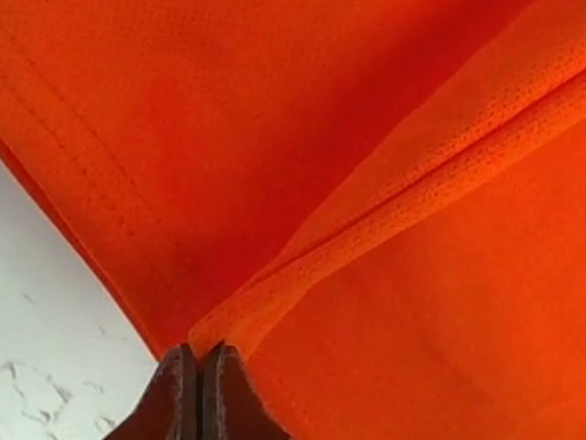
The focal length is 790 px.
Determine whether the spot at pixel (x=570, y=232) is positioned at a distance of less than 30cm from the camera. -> Yes
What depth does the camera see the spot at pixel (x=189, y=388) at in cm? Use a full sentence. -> The camera is separated from the spot at pixel (x=189, y=388) by 12.1cm.
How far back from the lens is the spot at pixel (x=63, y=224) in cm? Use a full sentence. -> From the lens, the spot at pixel (x=63, y=224) is about 18.4cm away.
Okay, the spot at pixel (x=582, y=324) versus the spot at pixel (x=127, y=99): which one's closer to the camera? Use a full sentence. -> Looking at the spot at pixel (x=582, y=324) and the spot at pixel (x=127, y=99), what sits nearer the lens is the spot at pixel (x=127, y=99).
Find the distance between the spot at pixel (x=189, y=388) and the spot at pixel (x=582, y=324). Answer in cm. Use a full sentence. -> Measured point to point, the spot at pixel (x=189, y=388) and the spot at pixel (x=582, y=324) are 13.9cm apart.
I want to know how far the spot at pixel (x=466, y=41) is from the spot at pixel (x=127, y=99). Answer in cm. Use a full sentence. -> Measured point to point, the spot at pixel (x=466, y=41) and the spot at pixel (x=127, y=99) are 8.1cm apart.
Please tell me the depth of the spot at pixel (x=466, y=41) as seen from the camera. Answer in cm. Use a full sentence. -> The z-distance from the camera to the spot at pixel (x=466, y=41) is 19.4cm.
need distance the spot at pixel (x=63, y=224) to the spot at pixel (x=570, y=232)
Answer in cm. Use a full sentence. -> The actual distance between the spot at pixel (x=63, y=224) and the spot at pixel (x=570, y=232) is close to 13.1cm.
